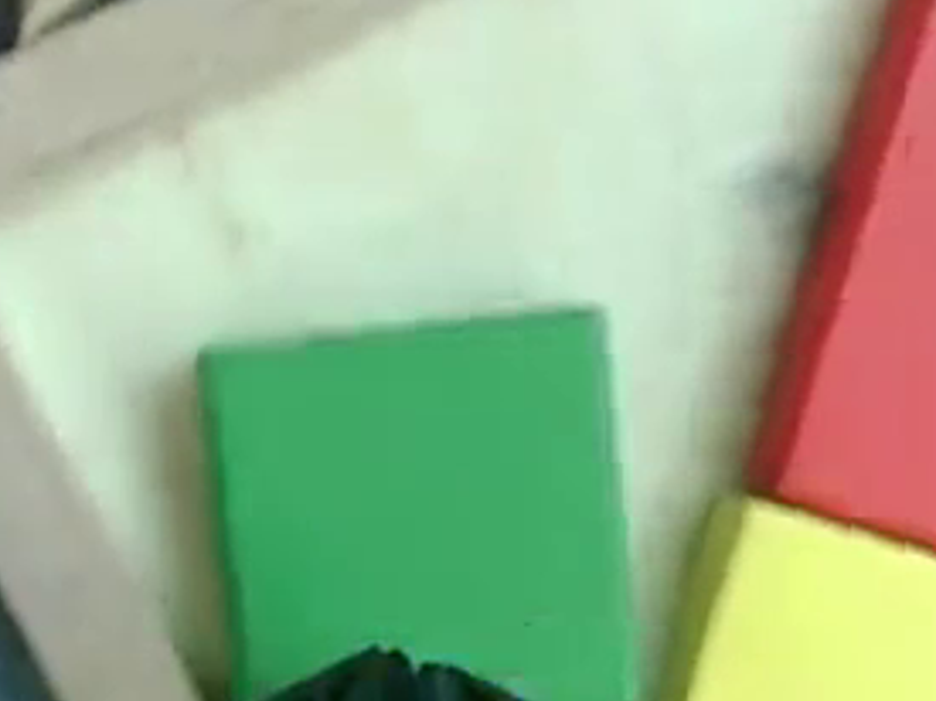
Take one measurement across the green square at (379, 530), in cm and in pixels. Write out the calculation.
Real span ≈ 3.5 cm
Edges: (217, 542), (621, 513)
Span in the image = √((621 − 217)² + (542 − 513)²) = 405 px
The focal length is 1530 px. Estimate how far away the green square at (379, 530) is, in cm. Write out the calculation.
Distance from the camera = focal length × real span / span in the image = 1530 × 3.5 / 405 = 13.2 cm
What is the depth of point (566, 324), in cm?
13.3
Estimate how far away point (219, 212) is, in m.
0.136
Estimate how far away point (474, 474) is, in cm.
13.2
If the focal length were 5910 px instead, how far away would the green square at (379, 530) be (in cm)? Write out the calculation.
Distance from the camera = focal length × real span / span in the image = 5910 × 3.5 / 405 = 51.1 cm
